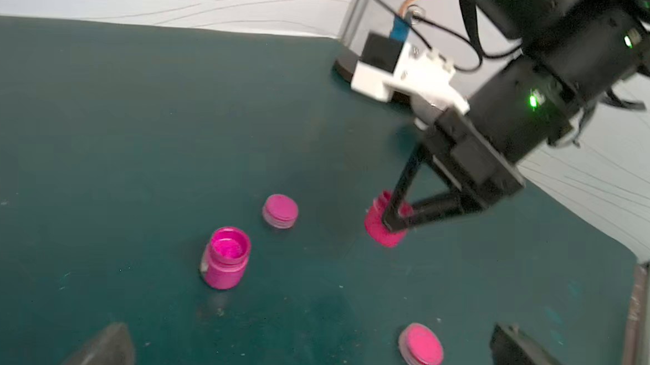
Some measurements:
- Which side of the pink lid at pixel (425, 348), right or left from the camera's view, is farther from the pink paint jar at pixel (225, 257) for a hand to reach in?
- Right.
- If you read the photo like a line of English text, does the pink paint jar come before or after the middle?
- Before.
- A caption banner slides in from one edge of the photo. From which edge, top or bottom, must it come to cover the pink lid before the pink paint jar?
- Bottom.
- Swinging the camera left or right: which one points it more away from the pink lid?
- Left.
